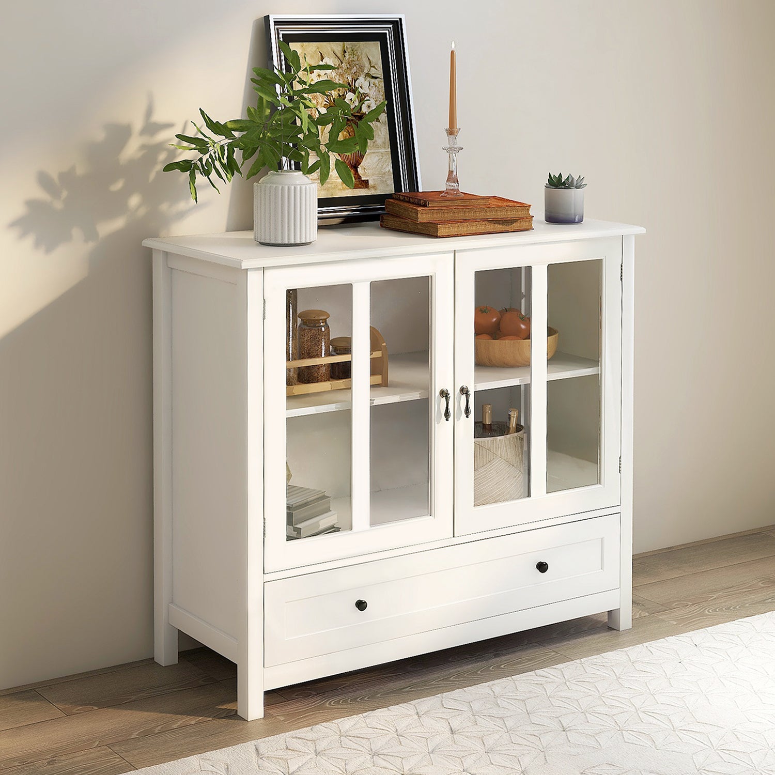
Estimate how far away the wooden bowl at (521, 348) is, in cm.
272.3
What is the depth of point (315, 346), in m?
2.44
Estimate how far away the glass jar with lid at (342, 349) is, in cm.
248.6
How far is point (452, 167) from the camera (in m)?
2.79
